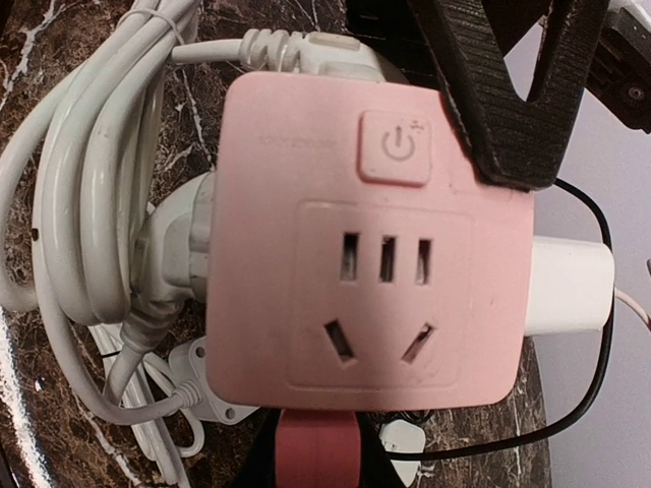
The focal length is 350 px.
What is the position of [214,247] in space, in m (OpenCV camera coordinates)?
(-0.017, 0.000, 0.056)

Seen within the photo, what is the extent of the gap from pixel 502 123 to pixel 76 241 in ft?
0.274

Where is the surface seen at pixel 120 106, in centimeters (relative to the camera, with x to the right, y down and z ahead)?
(-4.5, -3.2, 6.7)

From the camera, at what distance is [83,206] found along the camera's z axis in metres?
0.061

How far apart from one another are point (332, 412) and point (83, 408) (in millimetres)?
192

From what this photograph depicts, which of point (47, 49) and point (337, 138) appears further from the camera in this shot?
point (47, 49)

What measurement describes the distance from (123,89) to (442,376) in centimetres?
9.3

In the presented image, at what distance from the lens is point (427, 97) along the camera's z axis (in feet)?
0.181

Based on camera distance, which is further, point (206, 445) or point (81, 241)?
point (206, 445)

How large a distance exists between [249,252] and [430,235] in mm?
30

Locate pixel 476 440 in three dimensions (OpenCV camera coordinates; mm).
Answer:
(207, 252, 368)

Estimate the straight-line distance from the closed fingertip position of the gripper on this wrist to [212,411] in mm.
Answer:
96

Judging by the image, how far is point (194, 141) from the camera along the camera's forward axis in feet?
0.886

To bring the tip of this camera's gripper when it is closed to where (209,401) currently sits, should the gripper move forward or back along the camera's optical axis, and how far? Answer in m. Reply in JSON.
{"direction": "forward", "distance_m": 0.070}

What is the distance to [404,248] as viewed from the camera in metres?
0.056

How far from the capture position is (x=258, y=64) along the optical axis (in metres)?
0.080

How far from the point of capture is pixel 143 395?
0.178 metres

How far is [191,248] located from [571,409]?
73.9 centimetres

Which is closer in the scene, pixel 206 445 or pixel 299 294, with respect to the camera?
pixel 299 294

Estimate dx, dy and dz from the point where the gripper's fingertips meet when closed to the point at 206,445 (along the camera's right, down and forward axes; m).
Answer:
(-0.074, 0.084, 0.107)

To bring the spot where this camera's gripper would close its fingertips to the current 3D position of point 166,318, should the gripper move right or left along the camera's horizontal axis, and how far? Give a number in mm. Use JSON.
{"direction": "left", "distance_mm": 39}

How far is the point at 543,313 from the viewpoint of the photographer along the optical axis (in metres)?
0.069

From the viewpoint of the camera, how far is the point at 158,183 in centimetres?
24.1

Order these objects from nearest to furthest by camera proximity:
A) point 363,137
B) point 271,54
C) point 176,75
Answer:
point 363,137 < point 271,54 < point 176,75

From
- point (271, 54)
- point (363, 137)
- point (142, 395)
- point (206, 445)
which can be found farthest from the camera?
point (206, 445)

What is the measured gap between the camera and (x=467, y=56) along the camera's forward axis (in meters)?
0.049
